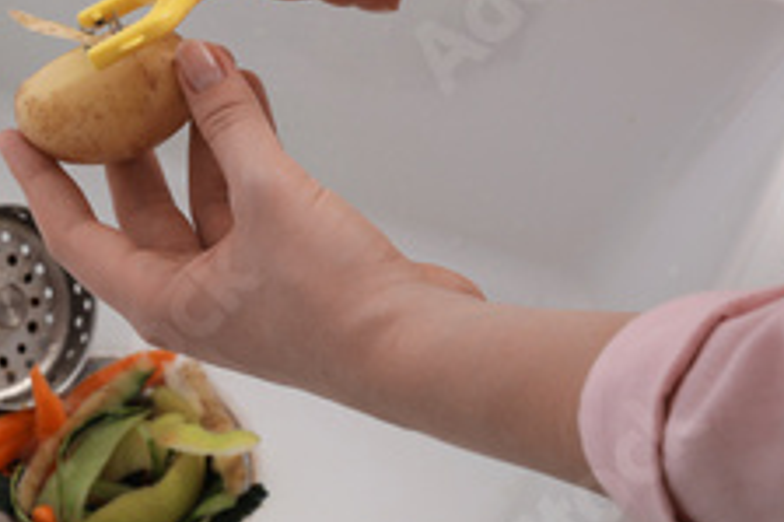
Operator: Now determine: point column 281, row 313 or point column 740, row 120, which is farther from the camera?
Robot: point column 740, row 120
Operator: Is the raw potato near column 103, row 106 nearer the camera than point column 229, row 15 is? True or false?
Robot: true
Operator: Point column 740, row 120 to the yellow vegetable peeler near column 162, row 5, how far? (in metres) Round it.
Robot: 0.3 m
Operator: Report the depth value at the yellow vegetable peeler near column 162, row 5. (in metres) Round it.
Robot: 1.3 m
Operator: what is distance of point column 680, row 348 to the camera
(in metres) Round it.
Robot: 1.1 m
